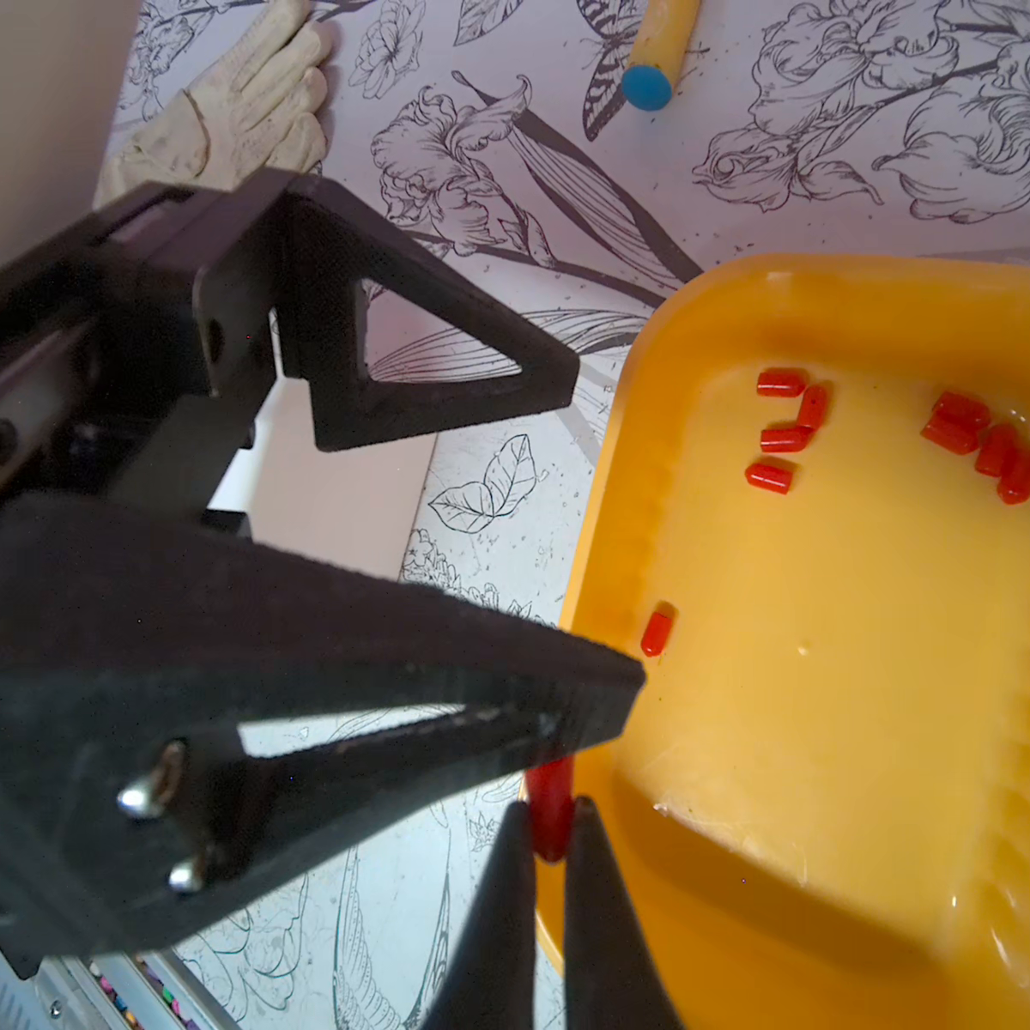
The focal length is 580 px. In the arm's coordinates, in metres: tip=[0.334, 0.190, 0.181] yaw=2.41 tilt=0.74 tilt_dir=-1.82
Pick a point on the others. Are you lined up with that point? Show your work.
Others: at (655, 633)
Going straight down, the gripper lands at: (549, 835)
Gap right in the picture ≈ -0.019 m (measured in the arm's xy plane; from this camera angle, the point appears right of the landing spot)
Gap up in the picture ≈ 0.027 m
Picture right, in the arm's axes = (cos(yaw), sin(yaw)) = (cos(2.41), sin(2.41)) = (-0.744, 0.668)
Picture up, in the arm's axes = (-sin(yaw), cos(yaw)) = (-0.668, -0.744)
Move = gap right × picture right + gap up × picture up = -0.019 × (-0.744, 0.668) + 0.027 × (-0.668, -0.744) = (-0.004, -0.033) m
Target = tip + move = (0.334, 0.190) + (-0.004, -0.033) = (0.330, 0.157) m
Distance to move = √((-0.004)² + (-0.033)²) = 0.033 m
Lined up (within 0.02 m)? 0.033 ≥ 0.02, so no
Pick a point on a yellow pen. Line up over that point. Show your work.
Yellow pen: at (658, 51)
Going straight down, the gripper lands at: (549, 835)
Gap right in the picture ≈ -0.005 m (measured in the arm's xy plane; from this camera angle, the point appears right of the landing spot)
Gap up in the picture ≈ 0.274 m
Picture right, in the arm's axes = (cos(yaw), sin(yaw)) = (cos(2.41), sin(2.41)) = (-0.744, 0.668)
Picture up, in the arm's axes = (-sin(yaw), cos(yaw)) = (-0.668, -0.744)
Move = gap right × picture right + gap up × picture up = -0.005 × (-0.744, 0.668) + 0.274 × (-0.668, -0.744) = (-0.179, -0.207) m
Target = tip + move = (0.334, 0.190) + (-0.179, -0.207) = (0.155, -0.017) m
Distance to move = √((-0.179)² + (-0.207)²) = 0.274 m
Already lined up (within 0.02 m)? 0.274 ≥ 0.02, so no
